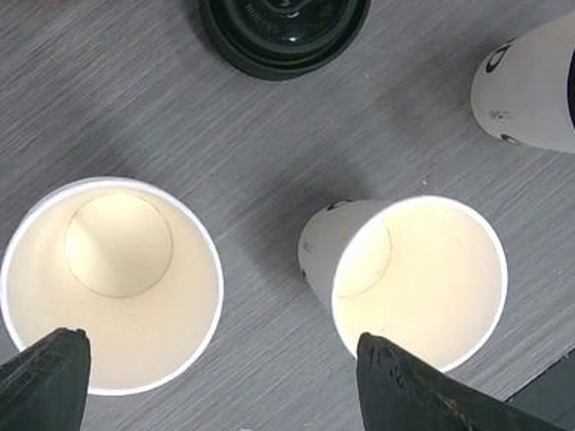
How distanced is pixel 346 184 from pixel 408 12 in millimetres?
110

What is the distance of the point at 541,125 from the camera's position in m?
0.32

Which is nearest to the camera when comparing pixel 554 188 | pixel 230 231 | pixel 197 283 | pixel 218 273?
pixel 218 273

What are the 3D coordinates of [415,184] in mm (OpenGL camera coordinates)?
(82, 19, -390)

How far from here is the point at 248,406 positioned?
0.38 metres

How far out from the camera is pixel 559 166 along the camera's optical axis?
41.5cm

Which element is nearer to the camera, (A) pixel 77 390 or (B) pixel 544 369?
(A) pixel 77 390

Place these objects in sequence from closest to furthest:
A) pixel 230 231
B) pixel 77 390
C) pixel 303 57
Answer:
pixel 77 390 < pixel 303 57 < pixel 230 231

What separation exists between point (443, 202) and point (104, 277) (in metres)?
0.19

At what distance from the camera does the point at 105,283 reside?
0.33m

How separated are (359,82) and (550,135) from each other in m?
0.11

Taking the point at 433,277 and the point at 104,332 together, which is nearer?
the point at 104,332

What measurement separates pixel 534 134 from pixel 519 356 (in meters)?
0.17

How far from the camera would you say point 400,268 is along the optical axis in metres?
0.37

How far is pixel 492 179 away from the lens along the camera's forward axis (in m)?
0.40

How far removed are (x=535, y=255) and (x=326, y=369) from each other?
0.17m

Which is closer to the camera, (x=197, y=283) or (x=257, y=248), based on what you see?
(x=197, y=283)

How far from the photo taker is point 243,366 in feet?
1.24

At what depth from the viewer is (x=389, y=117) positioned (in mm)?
380

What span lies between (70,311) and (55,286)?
15 mm

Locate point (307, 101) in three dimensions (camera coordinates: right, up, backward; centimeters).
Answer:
(1.1, 6.9, -36.6)

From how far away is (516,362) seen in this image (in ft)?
1.40

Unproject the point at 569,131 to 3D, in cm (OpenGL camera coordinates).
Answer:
(13.7, 4.0, -30.0)
